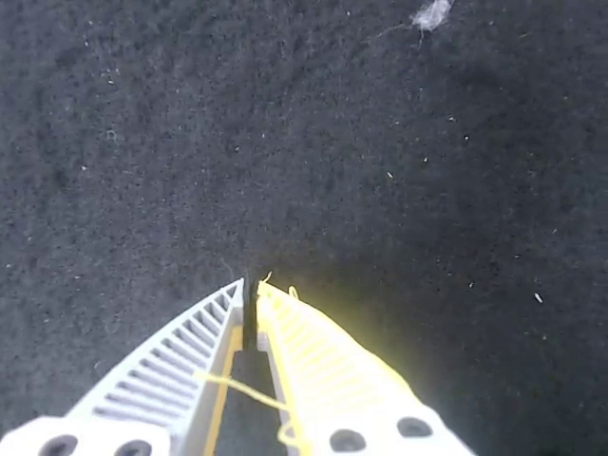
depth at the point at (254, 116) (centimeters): 14
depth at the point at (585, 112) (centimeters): 14
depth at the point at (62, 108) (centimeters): 15
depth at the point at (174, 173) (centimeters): 14
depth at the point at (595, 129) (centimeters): 14
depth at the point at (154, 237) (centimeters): 14
